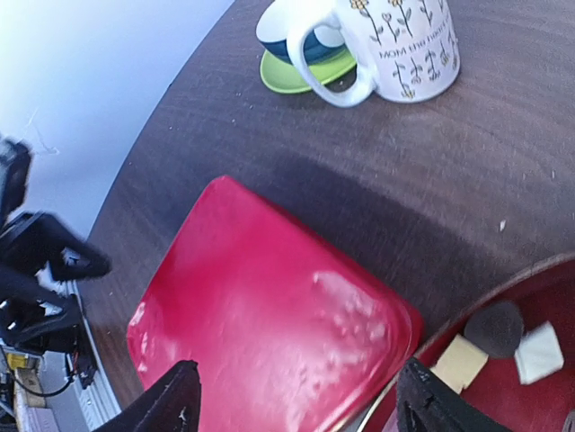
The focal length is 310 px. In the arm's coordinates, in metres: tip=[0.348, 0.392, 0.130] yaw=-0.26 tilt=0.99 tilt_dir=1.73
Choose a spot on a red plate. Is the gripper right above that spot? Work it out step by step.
Red plate: pixel (296, 337)
Spot straight below the gripper: (348, 368)
Offset right in the picture: about -0.027 m
Offset up in the picture: about 0.017 m
Picture right, in the arm's axes = (cos(yaw), sin(yaw)) = (cos(-0.26), sin(-0.26)) = (0.966, -0.257)
Picture up, in the arm's axes = (-sin(yaw), cos(yaw)) = (0.257, 0.966)
Move = offset right * picture right + offset up * picture up = -0.027 * (0.966, -0.257) + 0.017 * (0.257, 0.966) = (-0.022, 0.023) m
Goal = tip + move = (0.348, 0.392) + (-0.022, 0.023) = (0.326, 0.415) m
Distance to move = sqrt((-0.022)^2 + 0.023^2) = 0.032 m
Lined up (within 0.02 m)? 0.032 >= 0.02, so no
